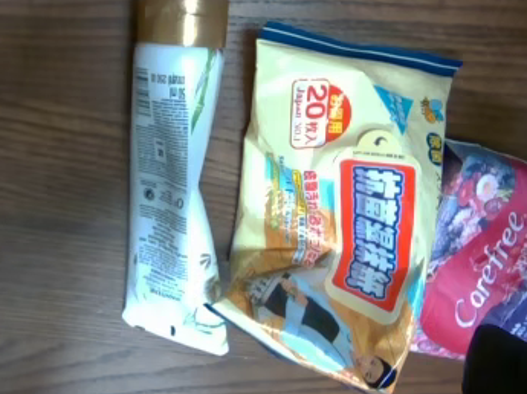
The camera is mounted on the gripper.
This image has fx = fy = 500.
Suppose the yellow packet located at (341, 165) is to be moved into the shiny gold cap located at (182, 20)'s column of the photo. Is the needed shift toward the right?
No.
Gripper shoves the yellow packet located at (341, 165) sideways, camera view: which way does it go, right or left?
Right.
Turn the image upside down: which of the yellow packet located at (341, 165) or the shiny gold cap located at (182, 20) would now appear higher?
The yellow packet.
